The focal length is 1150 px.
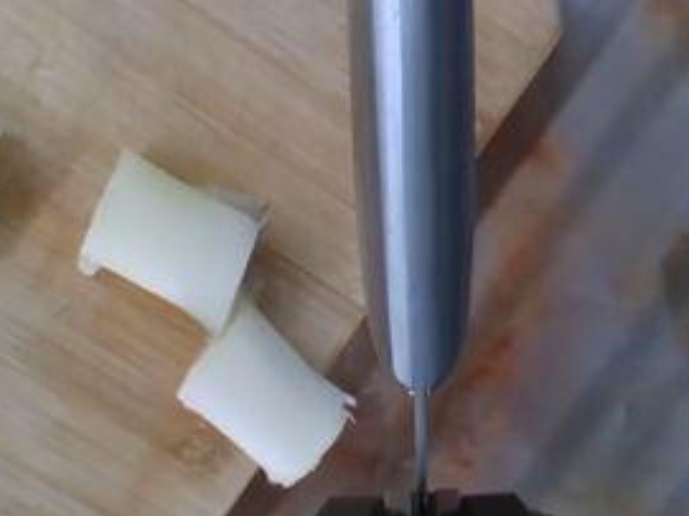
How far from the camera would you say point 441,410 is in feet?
1.073

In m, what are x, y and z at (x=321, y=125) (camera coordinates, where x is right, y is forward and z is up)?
(-0.006, 0.292, 0.034)

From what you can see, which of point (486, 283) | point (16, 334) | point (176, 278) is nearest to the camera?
point (176, 278)

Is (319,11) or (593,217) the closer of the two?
(319,11)

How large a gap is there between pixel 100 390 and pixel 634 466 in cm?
15.2

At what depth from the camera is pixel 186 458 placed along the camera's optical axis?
30.7 centimetres

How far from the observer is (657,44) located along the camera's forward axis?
309 mm

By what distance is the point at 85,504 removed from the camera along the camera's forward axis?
1.012 ft

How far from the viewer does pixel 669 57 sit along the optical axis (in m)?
0.310

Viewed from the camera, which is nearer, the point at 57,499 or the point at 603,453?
the point at 57,499

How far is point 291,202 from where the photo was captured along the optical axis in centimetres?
29.6

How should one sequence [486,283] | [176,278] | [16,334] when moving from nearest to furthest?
[176,278], [16,334], [486,283]

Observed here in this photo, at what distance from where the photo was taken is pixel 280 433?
291 mm

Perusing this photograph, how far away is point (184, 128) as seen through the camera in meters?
0.291

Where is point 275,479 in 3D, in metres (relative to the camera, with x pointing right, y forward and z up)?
(-0.017, 0.294, -0.055)

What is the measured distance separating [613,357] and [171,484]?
127 mm

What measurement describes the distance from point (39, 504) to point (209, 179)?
9.5 cm

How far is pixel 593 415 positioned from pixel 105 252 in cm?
14.6

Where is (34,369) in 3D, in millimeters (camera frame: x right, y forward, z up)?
(-78, 301, -28)

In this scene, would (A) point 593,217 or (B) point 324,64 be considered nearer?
(B) point 324,64

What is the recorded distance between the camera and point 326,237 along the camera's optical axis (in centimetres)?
29.8

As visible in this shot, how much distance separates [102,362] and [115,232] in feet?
0.136

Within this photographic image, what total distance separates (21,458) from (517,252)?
14.1cm
